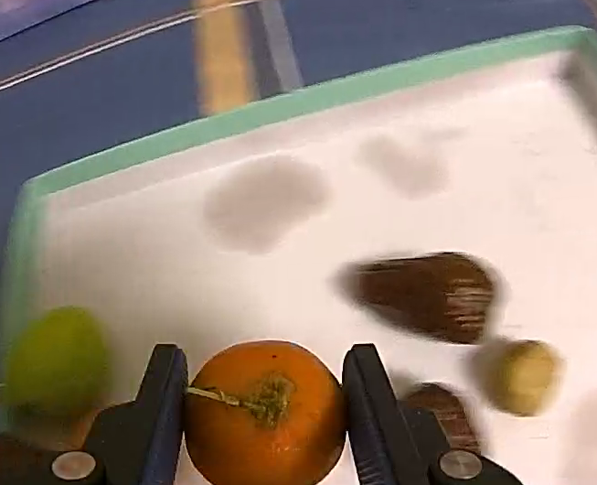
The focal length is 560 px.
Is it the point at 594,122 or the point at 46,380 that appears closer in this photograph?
the point at 46,380

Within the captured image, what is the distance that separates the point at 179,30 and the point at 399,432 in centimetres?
31.0

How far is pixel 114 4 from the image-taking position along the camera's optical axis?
37.5cm

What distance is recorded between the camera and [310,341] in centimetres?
22.2

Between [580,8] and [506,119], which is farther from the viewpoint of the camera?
[580,8]

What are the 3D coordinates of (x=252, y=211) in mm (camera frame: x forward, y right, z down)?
(257, -21, -14)

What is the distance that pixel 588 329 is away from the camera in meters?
0.20

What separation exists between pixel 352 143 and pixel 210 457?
0.19m

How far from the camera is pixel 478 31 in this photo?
286mm

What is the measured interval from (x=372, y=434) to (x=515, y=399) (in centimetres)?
10.9

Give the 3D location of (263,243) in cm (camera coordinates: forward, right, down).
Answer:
(24.8, -1.5, 0.1)

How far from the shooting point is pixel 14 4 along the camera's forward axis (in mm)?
374

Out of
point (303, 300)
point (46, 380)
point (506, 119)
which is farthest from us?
point (506, 119)

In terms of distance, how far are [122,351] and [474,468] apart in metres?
0.19

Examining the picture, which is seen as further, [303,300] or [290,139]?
[290,139]

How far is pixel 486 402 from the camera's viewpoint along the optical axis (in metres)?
0.20

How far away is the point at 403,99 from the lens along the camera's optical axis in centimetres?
25.8

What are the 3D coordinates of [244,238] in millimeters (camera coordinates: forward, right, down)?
(251, -24, -2)

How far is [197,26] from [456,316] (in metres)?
0.25

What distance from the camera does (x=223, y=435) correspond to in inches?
3.95

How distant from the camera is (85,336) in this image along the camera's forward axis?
0.691ft

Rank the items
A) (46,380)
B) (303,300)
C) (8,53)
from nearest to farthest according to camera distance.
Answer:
(46,380) → (303,300) → (8,53)

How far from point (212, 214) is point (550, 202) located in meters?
0.15
